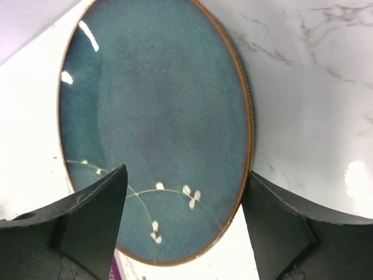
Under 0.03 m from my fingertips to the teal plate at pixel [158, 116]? No.
